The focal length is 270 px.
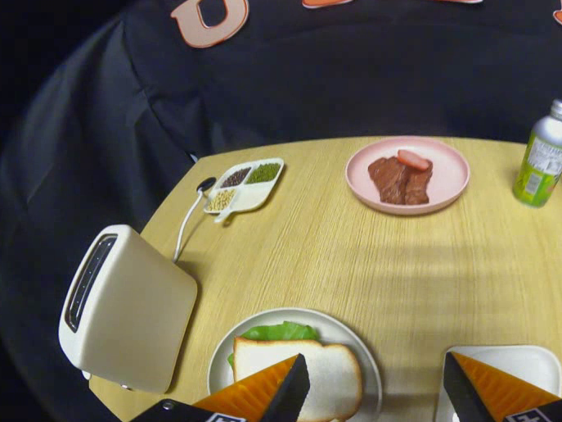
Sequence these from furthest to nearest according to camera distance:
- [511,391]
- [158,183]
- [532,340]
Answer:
[158,183] > [532,340] > [511,391]

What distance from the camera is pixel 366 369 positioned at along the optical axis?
207 mm

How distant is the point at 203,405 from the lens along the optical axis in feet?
0.281

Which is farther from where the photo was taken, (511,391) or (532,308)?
(532,308)

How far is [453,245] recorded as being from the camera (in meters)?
0.294

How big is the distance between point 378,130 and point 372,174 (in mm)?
267

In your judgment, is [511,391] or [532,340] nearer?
[511,391]

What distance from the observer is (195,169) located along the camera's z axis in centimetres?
80.2

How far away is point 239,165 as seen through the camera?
641 mm

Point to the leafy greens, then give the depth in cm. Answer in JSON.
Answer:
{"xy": [278, 331], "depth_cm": 27.8}

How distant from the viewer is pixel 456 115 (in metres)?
0.487

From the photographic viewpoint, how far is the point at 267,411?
80mm

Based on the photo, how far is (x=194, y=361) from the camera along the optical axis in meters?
0.313

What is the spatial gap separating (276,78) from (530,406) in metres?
0.800

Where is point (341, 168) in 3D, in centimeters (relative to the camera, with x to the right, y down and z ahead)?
(11.4, -9.8, 51.7)

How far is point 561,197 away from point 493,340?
12.68 inches

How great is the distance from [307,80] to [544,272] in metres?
0.680

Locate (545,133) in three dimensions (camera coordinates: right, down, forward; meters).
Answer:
(0.304, -0.135, 0.200)
